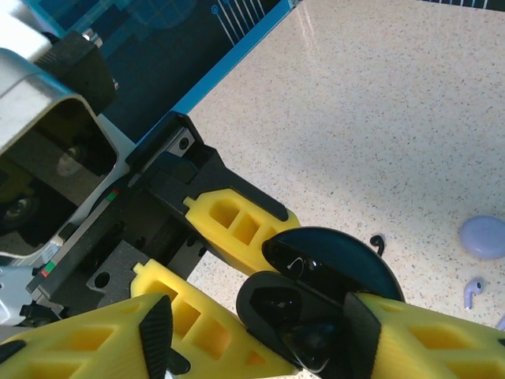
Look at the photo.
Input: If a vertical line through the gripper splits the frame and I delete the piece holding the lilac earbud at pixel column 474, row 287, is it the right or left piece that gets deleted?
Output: right
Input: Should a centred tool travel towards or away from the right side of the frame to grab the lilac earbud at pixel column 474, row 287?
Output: towards
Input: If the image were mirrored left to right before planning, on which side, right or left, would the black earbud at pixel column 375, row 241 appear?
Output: left
